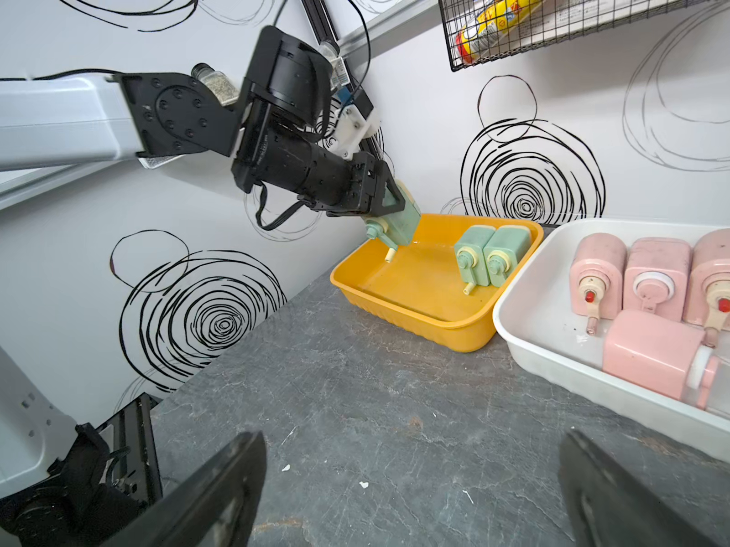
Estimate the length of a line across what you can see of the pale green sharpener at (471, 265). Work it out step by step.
Physical size ≈ 11.1 cm
Endpoints: (468, 294), (476, 224)
Apparent size = sqrt((476 - 468)^2 + (294 - 224)^2) = 70 px
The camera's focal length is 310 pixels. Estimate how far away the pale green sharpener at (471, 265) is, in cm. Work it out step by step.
Distance = focal length * physical size / apparent size = 310 * 11.1 / 70 = 49.2 cm
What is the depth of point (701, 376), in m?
0.24
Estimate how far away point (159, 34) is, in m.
0.55
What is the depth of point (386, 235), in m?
0.45
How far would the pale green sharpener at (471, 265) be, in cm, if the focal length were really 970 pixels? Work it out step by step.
Distance = focal length * physical size / apparent size = 970 * 11.1 / 70 = 153.8 cm
